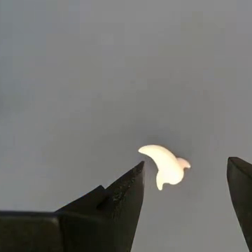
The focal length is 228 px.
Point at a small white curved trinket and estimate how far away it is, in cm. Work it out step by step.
Location: (164, 166)
Opposite edges: (157, 145), (177, 183)
Apparent span = sqrt((177 - 157)^2 + (183 - 145)^2) = 43 px
True span ≈ 2.8 cm
Depth = focal length * true span / apparent span = 228 * 2.8 / 43 = 14.8 cm
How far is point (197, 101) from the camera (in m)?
0.153
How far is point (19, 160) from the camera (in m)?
0.139
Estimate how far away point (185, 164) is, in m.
0.152
